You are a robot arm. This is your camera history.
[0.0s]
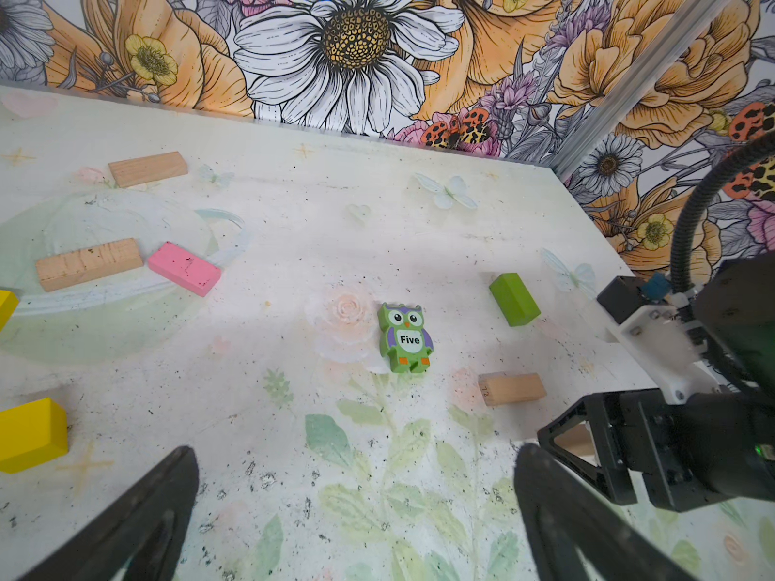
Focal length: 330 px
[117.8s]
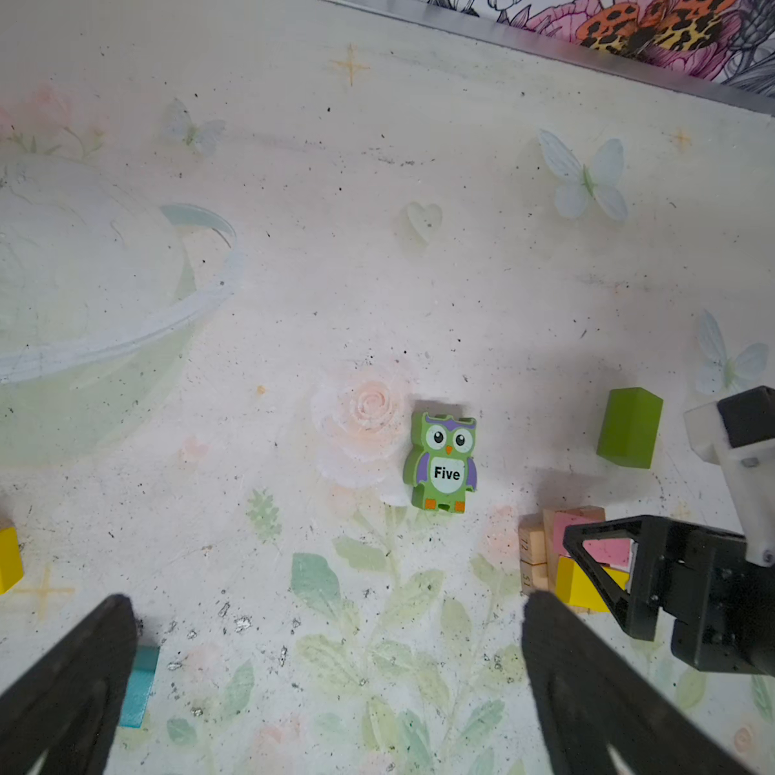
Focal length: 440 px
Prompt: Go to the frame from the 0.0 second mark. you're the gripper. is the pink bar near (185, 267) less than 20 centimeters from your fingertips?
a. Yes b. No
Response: b.

